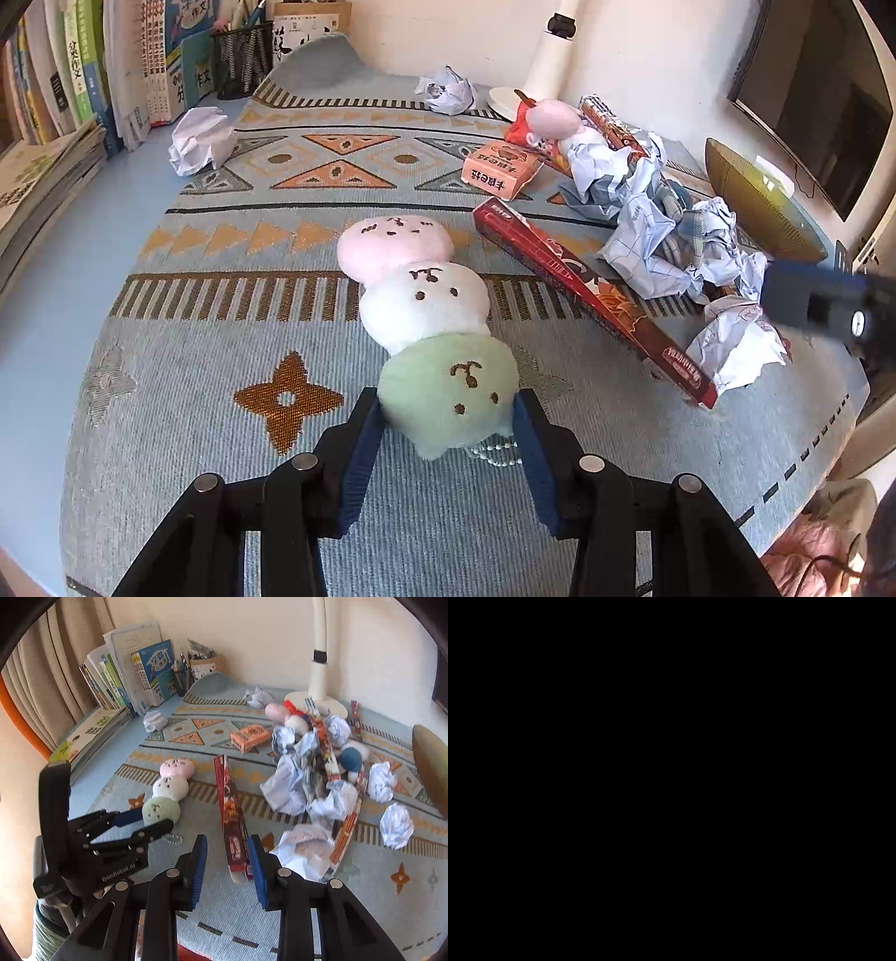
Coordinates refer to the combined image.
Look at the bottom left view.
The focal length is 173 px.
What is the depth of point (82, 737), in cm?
37.0
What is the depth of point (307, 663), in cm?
31.4
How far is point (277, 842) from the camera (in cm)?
18.3
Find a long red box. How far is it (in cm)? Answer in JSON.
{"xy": [231, 821], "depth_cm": 18.1}
